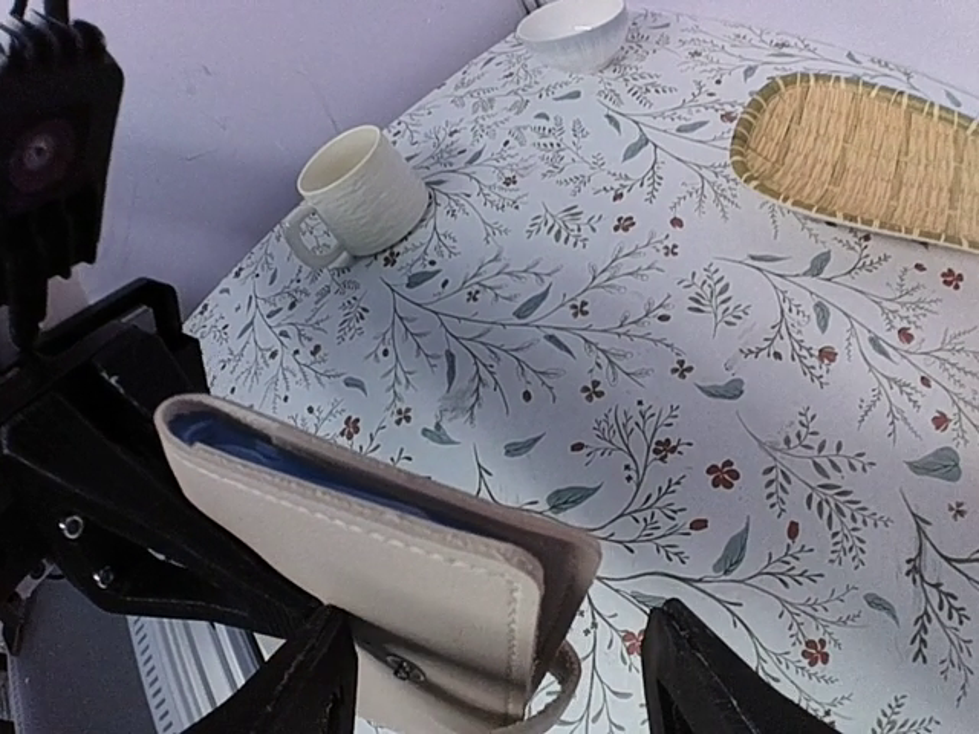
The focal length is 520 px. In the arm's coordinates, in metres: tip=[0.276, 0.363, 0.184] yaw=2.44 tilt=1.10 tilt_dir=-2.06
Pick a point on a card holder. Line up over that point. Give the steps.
Card holder: at (464, 612)
Where the gripper would land: (498, 630)
Gap right in the image ≈ 0.006 m, ignoring height (the point only appears left of the landing spot because of the viewpoint)
Gap up in the image ≈ 0.000 m
Image right, in the arm's axes = (cos(yaw), sin(yaw)) = (cos(2.44), sin(2.44)) = (-0.764, 0.645)
Image up, in the arm's axes = (-sin(yaw), cos(yaw)) = (-0.645, -0.764)
Move = gap right · image right + gap up · image up = 0.006 · (-0.764, 0.645) + 0.000 · (-0.645, -0.764) = (-0.005, 0.004) m
New position = tip + move = (0.276, 0.363) + (-0.005, 0.004) = (0.271, 0.367) m
Length of the move = √((-0.005)² + 0.004²) = 0.006 m
Lined up before the move (within 0.02 m)? 0.006 < 0.02, so yes
